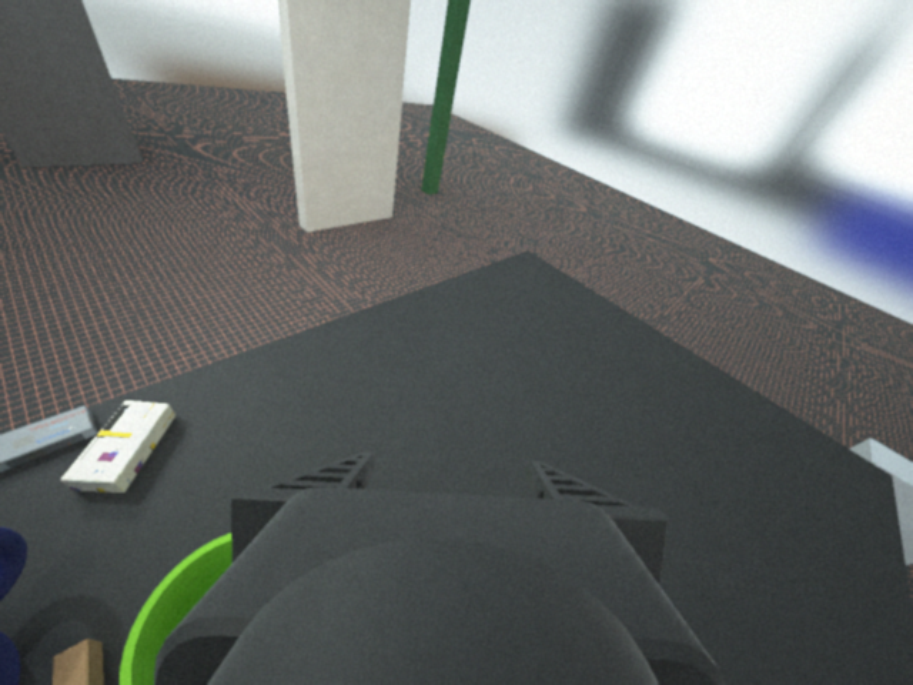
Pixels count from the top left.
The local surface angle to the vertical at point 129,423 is 90°.
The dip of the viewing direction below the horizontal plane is 42°.
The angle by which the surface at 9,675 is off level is 90°.
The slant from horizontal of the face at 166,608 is 85°.
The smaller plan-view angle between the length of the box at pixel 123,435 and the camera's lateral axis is 88°.
